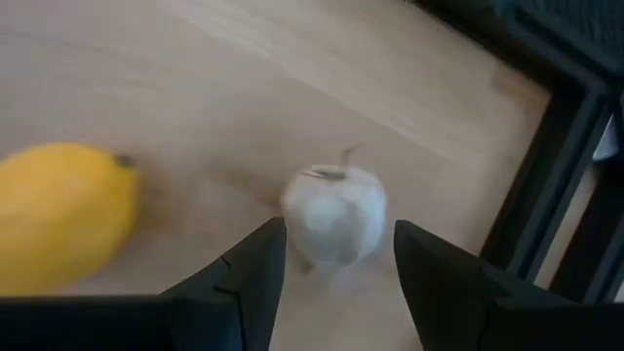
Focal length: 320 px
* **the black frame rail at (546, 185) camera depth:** 6.3 in
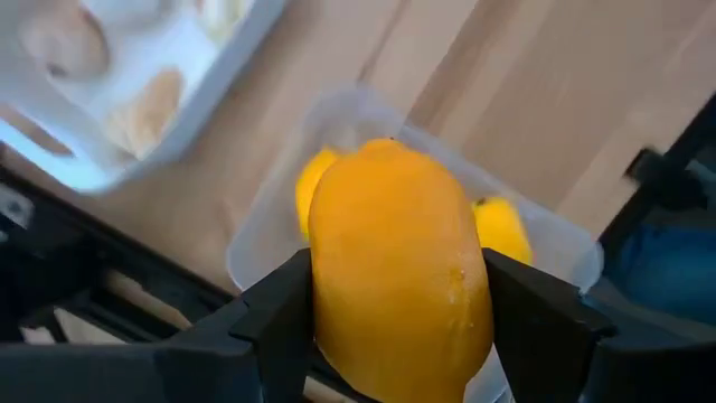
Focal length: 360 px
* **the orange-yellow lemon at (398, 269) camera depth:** 3.4 in
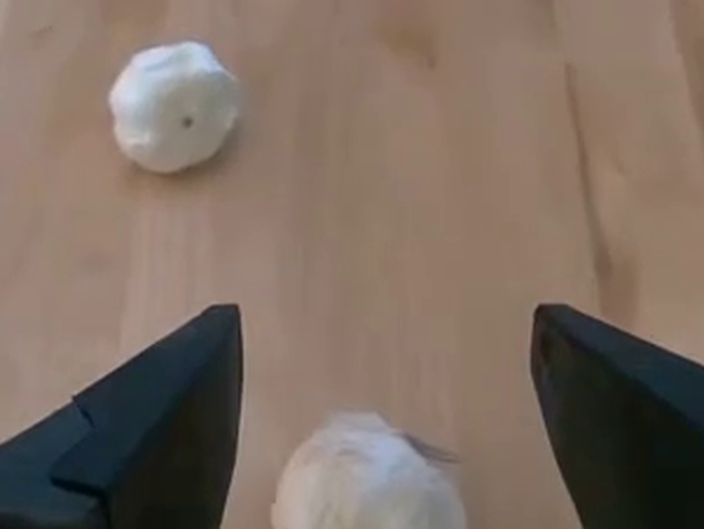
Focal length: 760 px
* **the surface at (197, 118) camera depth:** 8.1 in
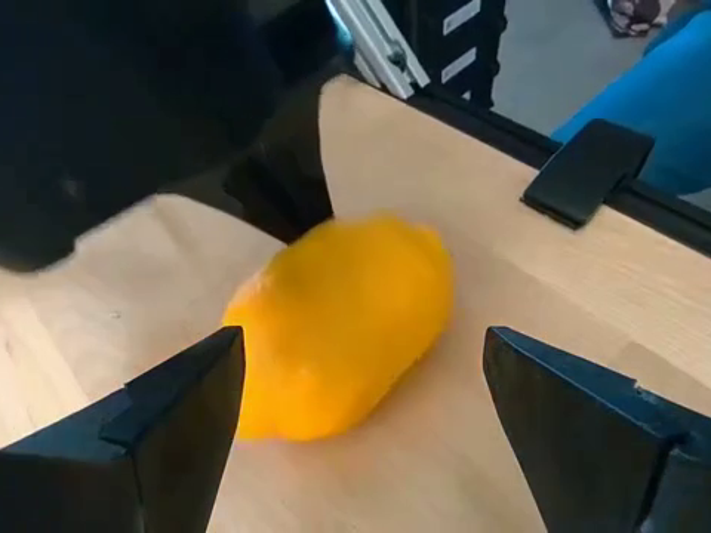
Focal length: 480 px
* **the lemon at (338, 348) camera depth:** 4.6 in
